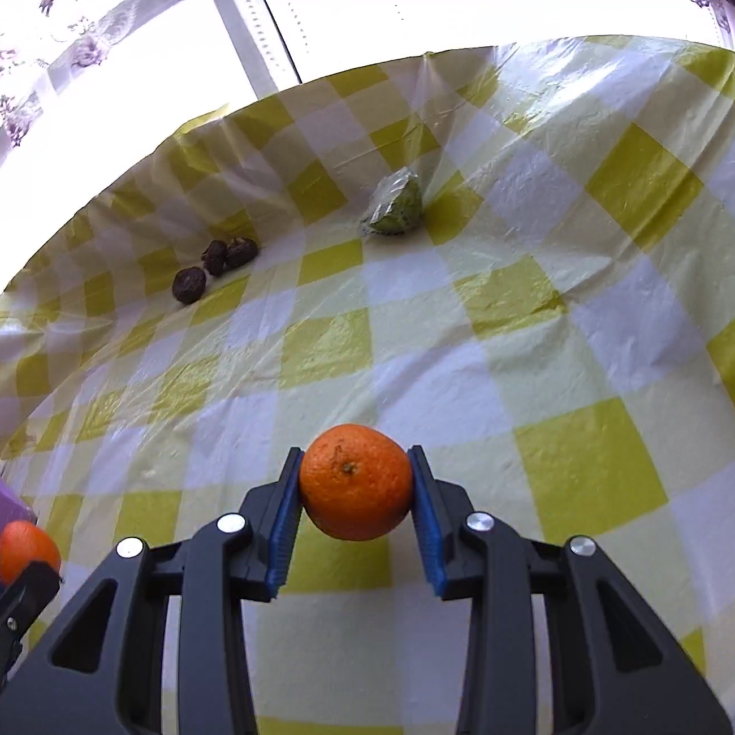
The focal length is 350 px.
Sharing only one half of the picture, right or left, which half would mostly leave out the dark dried fruit at x=187, y=289?
right
From the camera's view, which side of the small orange at x=354, y=473 should I push, left or right, to slide it away from the dark dried fruit at x=187, y=289?
left
With scissors working down from the picture's top, which of the dark dried fruit at x=187, y=289 or the small orange at x=354, y=473 do they reach first?
the dark dried fruit
